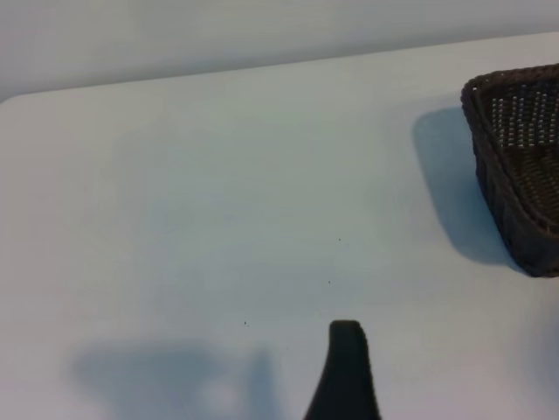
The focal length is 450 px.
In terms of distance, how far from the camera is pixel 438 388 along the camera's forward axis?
0.350 metres

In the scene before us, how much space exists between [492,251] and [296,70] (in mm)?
309

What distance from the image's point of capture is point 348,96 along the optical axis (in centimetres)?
53.1

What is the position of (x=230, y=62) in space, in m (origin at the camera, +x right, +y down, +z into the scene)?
(-0.075, -0.184, 0.615)

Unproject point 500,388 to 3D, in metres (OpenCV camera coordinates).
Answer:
(0.165, 0.145, 0.349)

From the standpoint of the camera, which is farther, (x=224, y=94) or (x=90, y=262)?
(x=224, y=94)

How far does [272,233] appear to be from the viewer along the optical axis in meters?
0.432

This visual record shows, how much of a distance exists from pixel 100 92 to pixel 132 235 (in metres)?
0.219

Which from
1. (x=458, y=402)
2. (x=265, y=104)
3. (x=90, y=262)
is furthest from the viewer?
(x=265, y=104)

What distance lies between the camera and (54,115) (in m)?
0.534

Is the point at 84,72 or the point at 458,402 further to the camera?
the point at 84,72

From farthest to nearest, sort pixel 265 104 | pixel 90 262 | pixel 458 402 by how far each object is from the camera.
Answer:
pixel 265 104
pixel 90 262
pixel 458 402

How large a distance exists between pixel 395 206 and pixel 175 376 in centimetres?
25.1

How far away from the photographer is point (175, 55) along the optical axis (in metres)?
0.601

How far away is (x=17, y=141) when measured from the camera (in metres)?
0.511

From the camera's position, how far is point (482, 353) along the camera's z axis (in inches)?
14.31

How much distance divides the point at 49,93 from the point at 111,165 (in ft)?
0.515

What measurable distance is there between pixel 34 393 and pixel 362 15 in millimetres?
540

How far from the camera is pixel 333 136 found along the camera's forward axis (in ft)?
1.631

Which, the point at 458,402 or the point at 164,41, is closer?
the point at 458,402

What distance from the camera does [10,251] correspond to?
43.1 centimetres

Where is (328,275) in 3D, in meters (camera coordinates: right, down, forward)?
(0.039, 0.069, 0.405)
